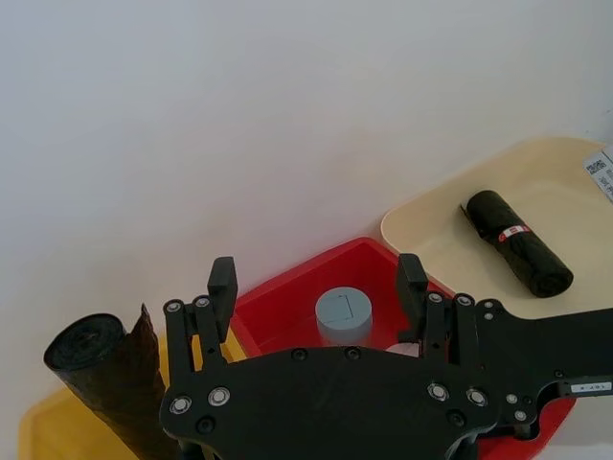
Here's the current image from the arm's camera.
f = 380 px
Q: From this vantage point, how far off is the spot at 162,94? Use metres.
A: About 0.283 m.
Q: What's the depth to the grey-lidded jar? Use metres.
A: About 0.327 m.
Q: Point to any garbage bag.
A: 516,243
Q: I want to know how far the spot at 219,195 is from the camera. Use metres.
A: About 0.341 m.
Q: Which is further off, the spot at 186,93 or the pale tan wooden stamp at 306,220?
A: I can't tell, because I don't see any pale tan wooden stamp.
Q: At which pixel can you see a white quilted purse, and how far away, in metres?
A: This image doesn't seem to have a white quilted purse in it.
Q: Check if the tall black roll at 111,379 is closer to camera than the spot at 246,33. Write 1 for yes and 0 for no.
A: 1
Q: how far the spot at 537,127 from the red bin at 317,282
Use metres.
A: About 0.396 m.
